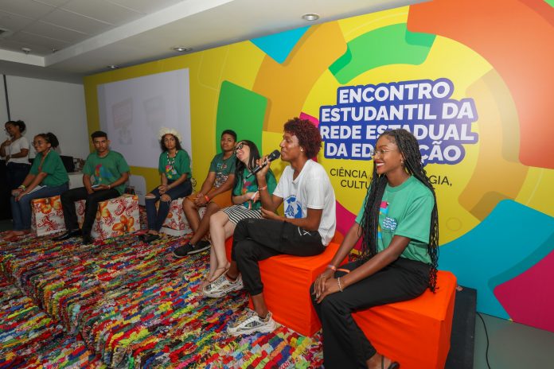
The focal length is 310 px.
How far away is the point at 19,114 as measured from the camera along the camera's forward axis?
5.74m

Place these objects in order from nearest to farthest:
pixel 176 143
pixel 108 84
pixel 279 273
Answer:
pixel 279 273
pixel 176 143
pixel 108 84

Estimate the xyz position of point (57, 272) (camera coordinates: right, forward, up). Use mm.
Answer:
(-2102, 2975, -843)

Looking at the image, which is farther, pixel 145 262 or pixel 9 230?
pixel 9 230

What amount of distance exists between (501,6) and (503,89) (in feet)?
1.88

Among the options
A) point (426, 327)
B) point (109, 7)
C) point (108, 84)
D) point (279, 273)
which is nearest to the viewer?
point (426, 327)

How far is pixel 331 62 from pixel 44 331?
3.23 meters

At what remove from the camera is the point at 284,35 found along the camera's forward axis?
3.26 meters

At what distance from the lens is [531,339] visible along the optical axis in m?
2.12

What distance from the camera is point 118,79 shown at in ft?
17.1

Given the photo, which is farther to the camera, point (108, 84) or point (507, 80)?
point (108, 84)

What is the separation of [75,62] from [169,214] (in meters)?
3.08

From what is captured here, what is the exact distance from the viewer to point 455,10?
233cm

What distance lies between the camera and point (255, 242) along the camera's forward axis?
7.18 feet

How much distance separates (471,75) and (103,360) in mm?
3232

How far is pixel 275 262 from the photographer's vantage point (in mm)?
2154

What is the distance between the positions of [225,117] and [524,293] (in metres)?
3.38

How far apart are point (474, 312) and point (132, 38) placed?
4.37 meters

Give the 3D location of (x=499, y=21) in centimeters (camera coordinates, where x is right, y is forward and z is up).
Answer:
(157, 220, 116)

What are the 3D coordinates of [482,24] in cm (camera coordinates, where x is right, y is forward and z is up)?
(149, 225, 116)

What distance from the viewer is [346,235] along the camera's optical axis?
197 cm

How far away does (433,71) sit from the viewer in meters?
2.45

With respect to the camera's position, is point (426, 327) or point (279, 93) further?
point (279, 93)
